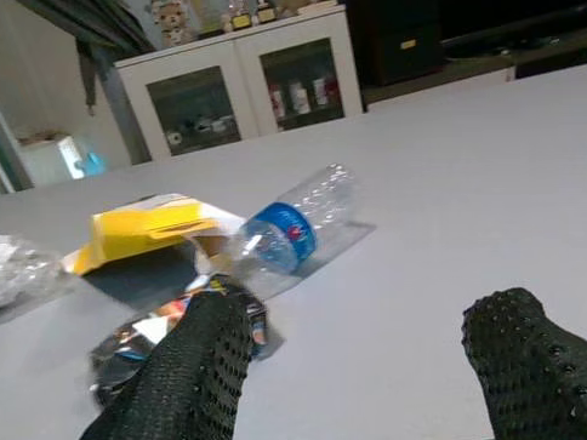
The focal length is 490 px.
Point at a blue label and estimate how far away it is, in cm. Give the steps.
Pixel: (281, 215)
Opposite edges: (268, 206), (313, 251)
Span in the image = √((313 - 268)² + (251 - 206)²) = 64 px
True span ≈ 4.4 cm
Distance from the camera = focal length × true span / span in the image = 490 × 4.4 / 64 = 33.7 cm
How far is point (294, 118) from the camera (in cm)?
146.0
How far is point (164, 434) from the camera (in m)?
0.06
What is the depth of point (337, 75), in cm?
141.1
